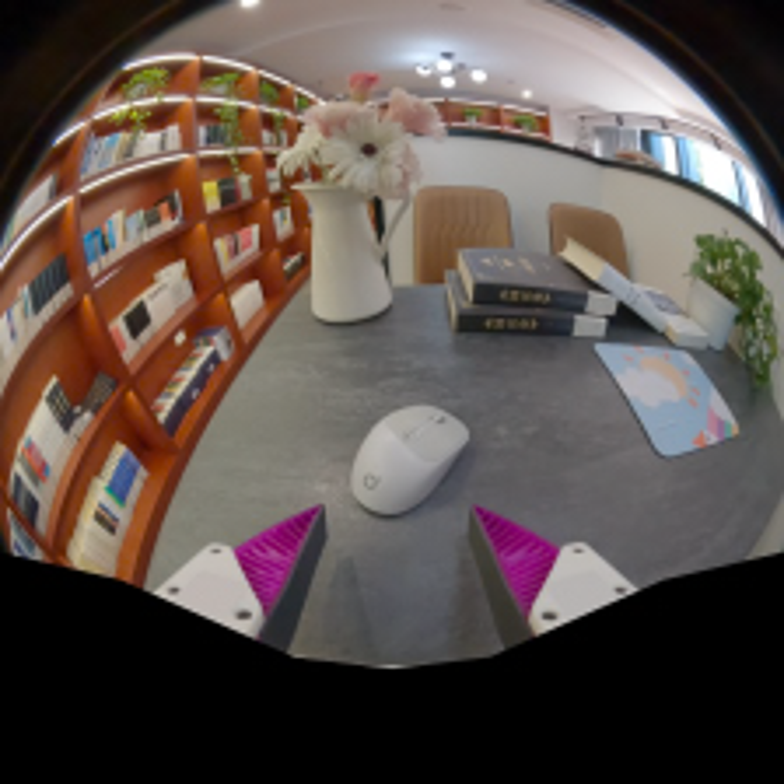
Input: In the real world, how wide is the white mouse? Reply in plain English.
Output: Just about 5.9cm.
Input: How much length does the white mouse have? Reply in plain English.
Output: I make the white mouse about 9.4cm.
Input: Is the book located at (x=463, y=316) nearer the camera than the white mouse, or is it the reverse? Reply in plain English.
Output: The white mouse is the nearer one.
